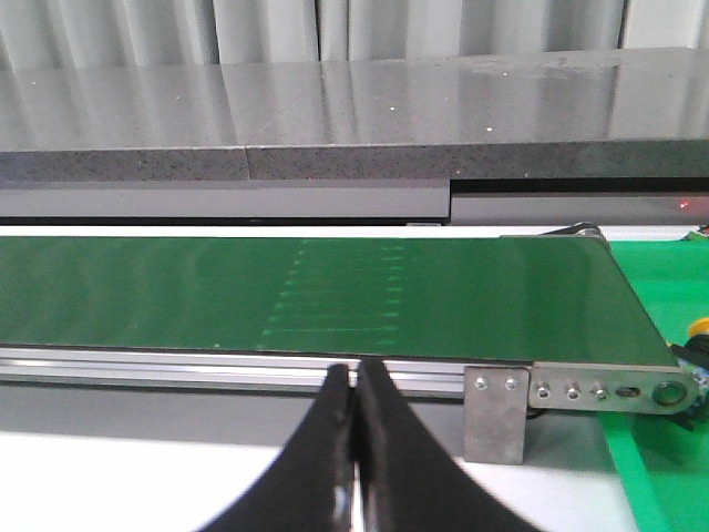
What gripper opening do I need for the bolted bracket @ column 495, row 390, in inches?
1.3
I'd like the distance from the camera to the bolted bracket @ column 495, row 390. Measure in inches.
11.7
